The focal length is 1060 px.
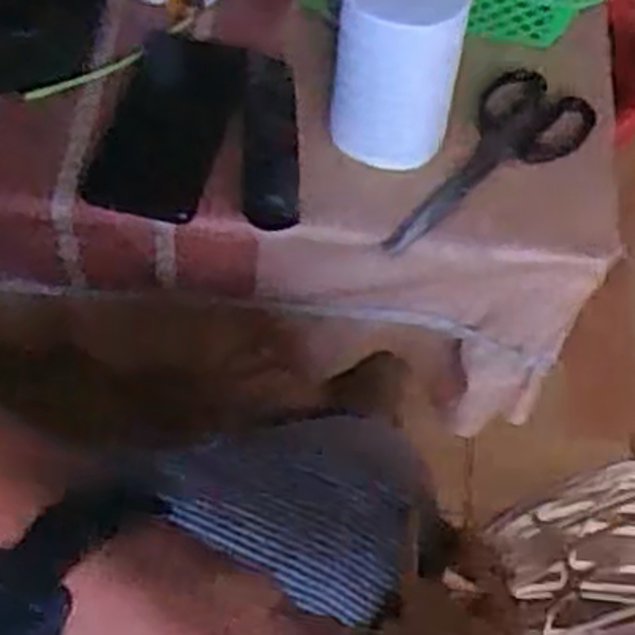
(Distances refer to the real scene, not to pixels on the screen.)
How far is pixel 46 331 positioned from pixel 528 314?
14.30 inches

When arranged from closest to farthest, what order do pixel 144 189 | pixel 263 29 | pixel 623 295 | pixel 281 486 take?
pixel 281 486, pixel 144 189, pixel 263 29, pixel 623 295

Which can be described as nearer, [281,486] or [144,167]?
[281,486]

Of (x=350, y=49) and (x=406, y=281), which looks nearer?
(x=350, y=49)

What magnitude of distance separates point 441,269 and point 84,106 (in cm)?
27.2

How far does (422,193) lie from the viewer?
72.7cm

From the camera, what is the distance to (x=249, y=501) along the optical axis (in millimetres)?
525

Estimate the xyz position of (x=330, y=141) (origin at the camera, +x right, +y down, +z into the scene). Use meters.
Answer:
(0.009, -0.127, 0.766)

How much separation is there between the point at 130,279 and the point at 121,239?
0.05m

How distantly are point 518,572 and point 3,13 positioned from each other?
1.914 feet

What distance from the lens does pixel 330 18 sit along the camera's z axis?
0.81 meters

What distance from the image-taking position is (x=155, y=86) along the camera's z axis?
77.6 centimetres

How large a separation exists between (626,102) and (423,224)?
41.8cm

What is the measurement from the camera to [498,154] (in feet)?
2.44

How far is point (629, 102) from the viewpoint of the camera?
1028 millimetres

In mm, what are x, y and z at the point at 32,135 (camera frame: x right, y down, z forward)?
(-191, -122, 719)

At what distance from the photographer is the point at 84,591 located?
1.166ft

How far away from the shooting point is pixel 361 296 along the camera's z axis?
0.74 meters

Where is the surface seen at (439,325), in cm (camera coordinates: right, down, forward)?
(8.8, 0.6, 75.8)

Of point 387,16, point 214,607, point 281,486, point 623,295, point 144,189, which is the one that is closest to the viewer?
point 214,607

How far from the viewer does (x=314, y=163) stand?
750mm

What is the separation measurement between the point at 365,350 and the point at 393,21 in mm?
278

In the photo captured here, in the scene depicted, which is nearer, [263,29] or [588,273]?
[588,273]
